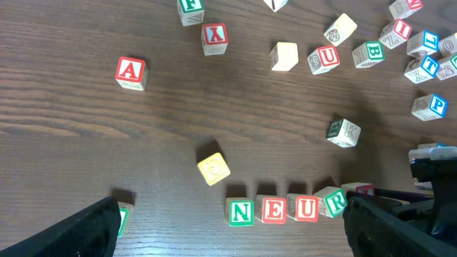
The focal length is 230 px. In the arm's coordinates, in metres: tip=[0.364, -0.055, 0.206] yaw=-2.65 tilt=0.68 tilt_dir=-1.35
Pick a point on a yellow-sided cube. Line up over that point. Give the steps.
Yellow-sided cube: at (213, 167)
Where the gripper would land: (194, 185)
Error right in the picture ≈ 0.019 m
Error up in the picture ≈ 0.023 m
Picture right, in the arm's axes = (cos(yaw), sin(yaw)) = (cos(-2.65), sin(-2.65)) = (-0.882, -0.472)
Picture up, in the arm's axes = (-sin(yaw), cos(yaw)) = (0.472, -0.882)
Move = error right × picture right + error up × picture up = 0.019 × (-0.882, -0.472) + 0.023 × (0.472, -0.882) = (-0.006, -0.029) m
Goal = tip + move = (0.364, -0.055) + (-0.006, -0.029) = (0.358, -0.084) m
Length of the move = √((-0.006)² + (-0.029)²) = 0.030 m
Lined up before the move (within 0.02 m)? 0.030 ≥ 0.02, so no
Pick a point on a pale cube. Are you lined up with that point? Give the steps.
Pale cube: at (343, 27)
Where the gripper would land: (194, 185)
Error right in the picture ≈ 0.212 m
Error up in the picture ≈ 0.233 m
Picture right, in the arm's axes = (cos(yaw), sin(yaw)) = (cos(-2.65), sin(-2.65)) = (-0.882, -0.472)
Picture up, in the arm's axes = (-sin(yaw), cos(yaw)) = (0.472, -0.882)
Move = error right × picture right + error up × picture up = 0.212 × (-0.882, -0.472) + 0.233 × (0.472, -0.882) = (-0.077, -0.306) m
Goal = tip + move = (0.364, -0.055) + (-0.077, -0.306) = (0.287, -0.361) m
Length of the move = √((-0.077)² + (-0.306)²) = 0.316 m
Lined up (within 0.02 m)? 0.316 ≥ 0.02, so no
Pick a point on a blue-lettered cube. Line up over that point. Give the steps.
Blue-lettered cube: at (429, 109)
Where the gripper would land: (194, 185)
Error right in the picture ≈ 0.354 m
Error up in the picture ≈ 0.114 m
Picture right, in the arm's axes = (cos(yaw), sin(yaw)) = (cos(-2.65), sin(-2.65)) = (-0.882, -0.472)
Picture up, in the arm's axes = (-sin(yaw), cos(yaw)) = (0.472, -0.882)
Move = error right × picture right + error up × picture up = 0.354 × (-0.882, -0.472) + 0.114 × (0.472, -0.882) = (-0.258, -0.268) m
Goal = tip + move = (0.364, -0.055) + (-0.258, -0.268) = (0.106, -0.323) m
Length of the move = √((-0.258)² + (-0.268)²) = 0.372 m
Lined up before the move (within 0.02 m)? 0.372 ≥ 0.02, so no
